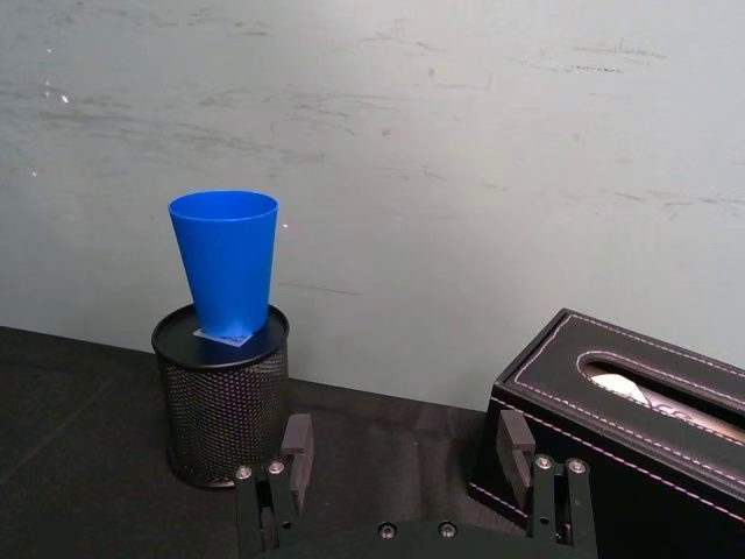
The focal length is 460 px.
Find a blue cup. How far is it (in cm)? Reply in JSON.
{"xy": [224, 227], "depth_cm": 24.7}
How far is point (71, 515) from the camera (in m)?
0.273
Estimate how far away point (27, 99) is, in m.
0.636
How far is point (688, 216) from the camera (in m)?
0.511
